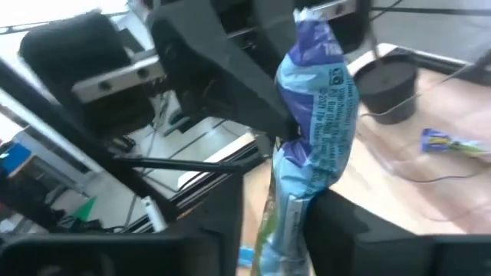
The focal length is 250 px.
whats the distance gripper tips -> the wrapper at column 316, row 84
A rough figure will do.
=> 0.05 m
